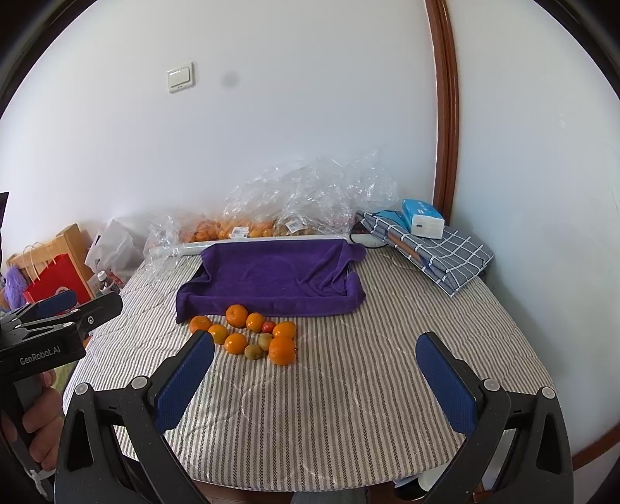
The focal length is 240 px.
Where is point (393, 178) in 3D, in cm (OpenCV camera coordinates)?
(25.1, -26.9, 68.8)

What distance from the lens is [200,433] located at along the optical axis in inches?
8.96

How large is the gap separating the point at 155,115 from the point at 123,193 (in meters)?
0.308

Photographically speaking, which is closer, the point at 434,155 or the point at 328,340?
the point at 328,340

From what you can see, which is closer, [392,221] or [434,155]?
[392,221]

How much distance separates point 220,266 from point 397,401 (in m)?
0.465

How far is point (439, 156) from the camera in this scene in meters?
0.635

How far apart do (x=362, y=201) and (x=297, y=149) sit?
26.6cm

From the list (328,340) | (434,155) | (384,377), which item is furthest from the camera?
(434,155)

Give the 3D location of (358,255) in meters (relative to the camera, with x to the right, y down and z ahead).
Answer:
(0.100, -0.020, 0.531)

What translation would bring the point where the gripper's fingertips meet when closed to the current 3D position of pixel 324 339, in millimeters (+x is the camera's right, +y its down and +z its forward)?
(16, 82, 237)

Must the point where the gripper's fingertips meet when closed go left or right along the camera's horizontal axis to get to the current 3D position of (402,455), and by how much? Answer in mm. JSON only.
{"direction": "right", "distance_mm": 103}

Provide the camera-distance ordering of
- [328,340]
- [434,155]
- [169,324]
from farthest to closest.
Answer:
1. [434,155]
2. [169,324]
3. [328,340]

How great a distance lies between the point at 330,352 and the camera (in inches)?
13.47

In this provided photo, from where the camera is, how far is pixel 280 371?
12.42 inches

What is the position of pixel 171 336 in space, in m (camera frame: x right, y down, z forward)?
(-0.263, 0.134, 0.370)

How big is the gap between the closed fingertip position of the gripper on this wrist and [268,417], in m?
0.213

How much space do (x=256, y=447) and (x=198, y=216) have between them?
2.095ft

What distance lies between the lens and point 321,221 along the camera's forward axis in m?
0.601

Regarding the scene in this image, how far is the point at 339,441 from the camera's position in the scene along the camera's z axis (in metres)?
0.227

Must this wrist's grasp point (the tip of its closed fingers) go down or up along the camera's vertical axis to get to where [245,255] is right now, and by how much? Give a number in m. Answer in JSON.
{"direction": "up", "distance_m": 0.057}

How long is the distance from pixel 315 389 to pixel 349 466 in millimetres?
119

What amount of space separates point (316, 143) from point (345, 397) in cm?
62.5

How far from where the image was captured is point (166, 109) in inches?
20.07

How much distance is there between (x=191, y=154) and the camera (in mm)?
602

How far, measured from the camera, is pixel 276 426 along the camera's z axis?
24.7 cm
